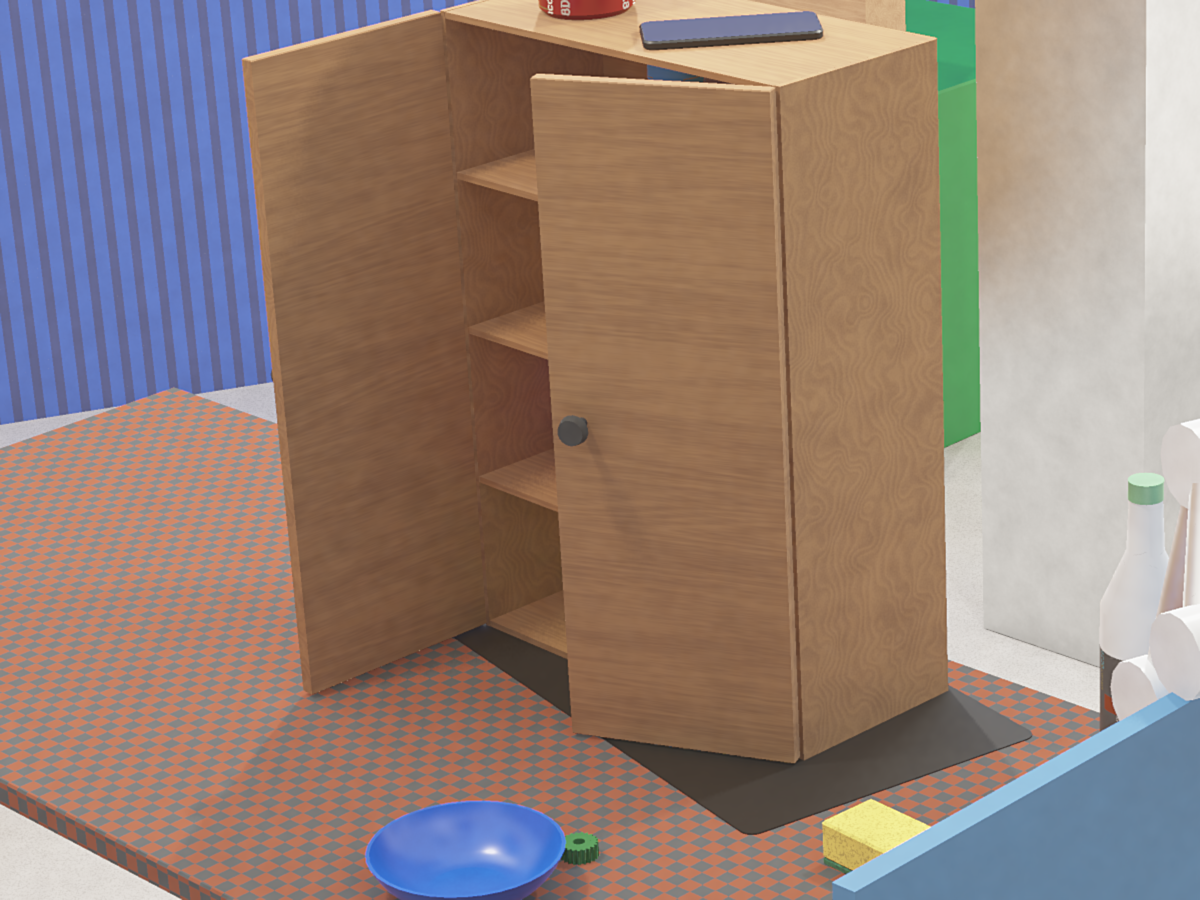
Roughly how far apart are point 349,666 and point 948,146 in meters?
2.813

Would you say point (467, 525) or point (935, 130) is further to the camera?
point (467, 525)

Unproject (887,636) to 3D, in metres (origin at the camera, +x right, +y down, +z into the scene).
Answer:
(0.262, 0.170, 2.966)

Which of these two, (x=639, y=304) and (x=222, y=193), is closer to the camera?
(x=639, y=304)

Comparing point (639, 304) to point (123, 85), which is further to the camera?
point (123, 85)

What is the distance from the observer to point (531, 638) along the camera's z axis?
3.191 metres

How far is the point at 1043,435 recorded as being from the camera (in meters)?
4.954

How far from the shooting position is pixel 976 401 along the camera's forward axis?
5.931 metres

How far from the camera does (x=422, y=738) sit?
9.892ft

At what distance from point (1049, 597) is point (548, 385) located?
6.564 feet

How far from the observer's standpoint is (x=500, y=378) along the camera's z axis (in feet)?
10.389

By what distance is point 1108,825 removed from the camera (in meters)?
2.349

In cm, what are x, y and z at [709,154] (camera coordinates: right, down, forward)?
(9.2, -24.8, 273.3)

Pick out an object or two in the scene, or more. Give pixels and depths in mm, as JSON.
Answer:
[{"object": "phone", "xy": [730, 30], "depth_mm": 2853}, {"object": "gear", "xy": [580, 848], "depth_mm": 2771}]

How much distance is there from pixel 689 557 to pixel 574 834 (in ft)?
0.887

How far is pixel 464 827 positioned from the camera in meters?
2.796

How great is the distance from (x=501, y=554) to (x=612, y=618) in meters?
0.310

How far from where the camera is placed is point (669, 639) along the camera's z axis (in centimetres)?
292.2
